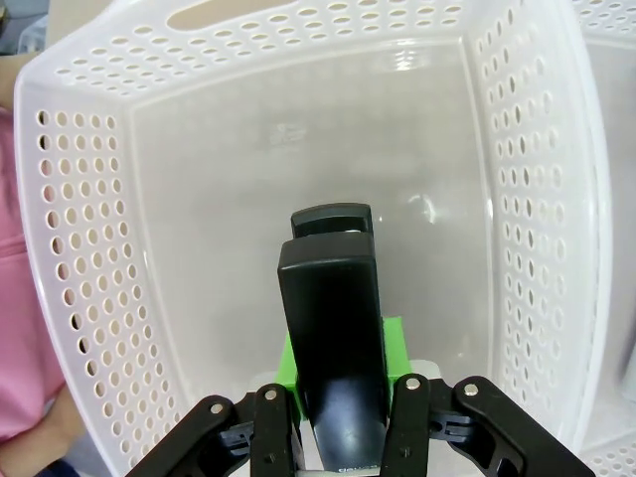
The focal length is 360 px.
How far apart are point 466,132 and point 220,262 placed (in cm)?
14.0

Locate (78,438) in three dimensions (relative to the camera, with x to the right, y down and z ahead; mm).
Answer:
(-296, 239, 324)

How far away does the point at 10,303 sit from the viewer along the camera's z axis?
243mm

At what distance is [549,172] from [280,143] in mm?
119

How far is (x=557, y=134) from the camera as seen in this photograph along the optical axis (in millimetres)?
93

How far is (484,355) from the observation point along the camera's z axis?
173 millimetres

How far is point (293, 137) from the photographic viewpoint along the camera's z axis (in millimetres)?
167

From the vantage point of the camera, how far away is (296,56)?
0.513 ft

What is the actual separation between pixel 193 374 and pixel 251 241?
9.3 centimetres

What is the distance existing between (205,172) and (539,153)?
0.15m

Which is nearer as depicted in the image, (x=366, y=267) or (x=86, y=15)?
(x=366, y=267)

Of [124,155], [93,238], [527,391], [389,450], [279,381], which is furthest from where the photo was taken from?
[124,155]

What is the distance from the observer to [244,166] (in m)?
0.17

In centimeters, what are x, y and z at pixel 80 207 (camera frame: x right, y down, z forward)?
(-11.4, -1.8, 14.7)

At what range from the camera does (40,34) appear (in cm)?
19.2

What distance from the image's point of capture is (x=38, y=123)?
4.73 inches

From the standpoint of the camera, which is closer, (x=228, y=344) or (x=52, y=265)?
(x=52, y=265)
